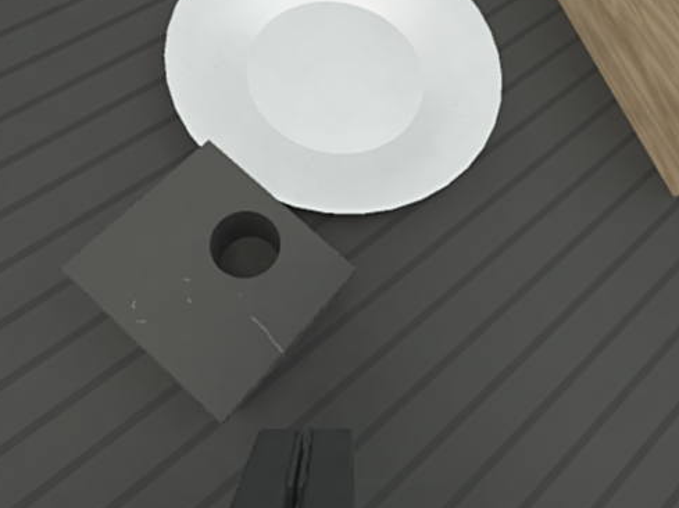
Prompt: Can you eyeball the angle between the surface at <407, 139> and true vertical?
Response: approximately 64 deg

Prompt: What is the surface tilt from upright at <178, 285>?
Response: approximately 90 deg

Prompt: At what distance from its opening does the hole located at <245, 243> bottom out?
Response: approximately 31 mm

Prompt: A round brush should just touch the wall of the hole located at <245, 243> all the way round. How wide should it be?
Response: approximately 23 mm

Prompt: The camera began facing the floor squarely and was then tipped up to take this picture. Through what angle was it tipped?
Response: approximately 16 deg

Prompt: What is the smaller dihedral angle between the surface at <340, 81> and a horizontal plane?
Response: approximately 0 deg

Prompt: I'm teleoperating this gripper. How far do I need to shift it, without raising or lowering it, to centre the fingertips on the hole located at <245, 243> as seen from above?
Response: approximately 61 mm

